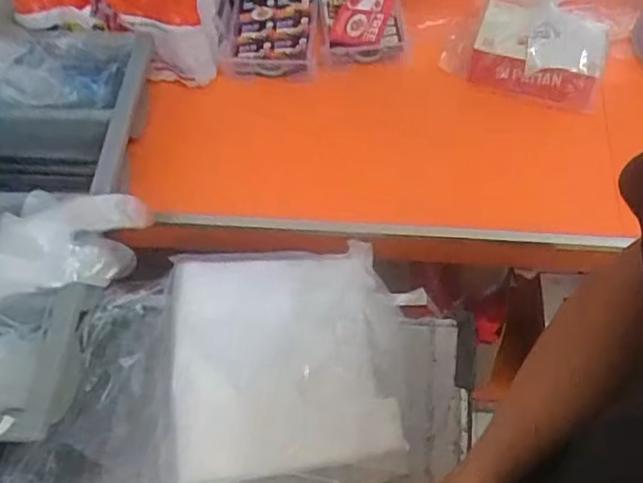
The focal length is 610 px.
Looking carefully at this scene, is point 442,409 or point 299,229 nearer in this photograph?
point 442,409

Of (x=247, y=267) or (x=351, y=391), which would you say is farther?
(x=247, y=267)

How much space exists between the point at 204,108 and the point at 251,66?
0.104 m

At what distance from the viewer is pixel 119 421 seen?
2.159 ft

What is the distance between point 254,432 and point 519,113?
57.6 cm

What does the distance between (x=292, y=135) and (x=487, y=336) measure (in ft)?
1.684

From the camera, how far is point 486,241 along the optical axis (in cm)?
72.4

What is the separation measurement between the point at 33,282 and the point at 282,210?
21.13 inches

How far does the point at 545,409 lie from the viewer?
41.9 cm

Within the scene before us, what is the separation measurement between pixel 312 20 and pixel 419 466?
2.089 ft

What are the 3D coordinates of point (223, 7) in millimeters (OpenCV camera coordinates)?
(-130, -328, 917)

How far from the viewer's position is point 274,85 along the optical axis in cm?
90.2

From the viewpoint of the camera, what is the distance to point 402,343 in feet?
2.163

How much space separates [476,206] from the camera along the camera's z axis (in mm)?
1073

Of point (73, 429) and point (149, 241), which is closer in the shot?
point (73, 429)

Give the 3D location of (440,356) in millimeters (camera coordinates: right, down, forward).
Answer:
(132, 127, 659)

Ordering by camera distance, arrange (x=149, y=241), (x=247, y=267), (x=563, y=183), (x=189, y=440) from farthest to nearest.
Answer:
(x=563, y=183) > (x=149, y=241) > (x=247, y=267) > (x=189, y=440)

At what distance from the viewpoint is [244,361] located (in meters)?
0.640

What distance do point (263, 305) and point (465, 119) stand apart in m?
0.464

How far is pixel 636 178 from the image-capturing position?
393 mm

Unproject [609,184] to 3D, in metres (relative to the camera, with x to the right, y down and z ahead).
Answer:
(0.488, -0.097, 0.977)

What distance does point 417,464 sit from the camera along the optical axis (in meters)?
0.607

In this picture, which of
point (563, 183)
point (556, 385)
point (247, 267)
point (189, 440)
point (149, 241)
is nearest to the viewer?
point (556, 385)
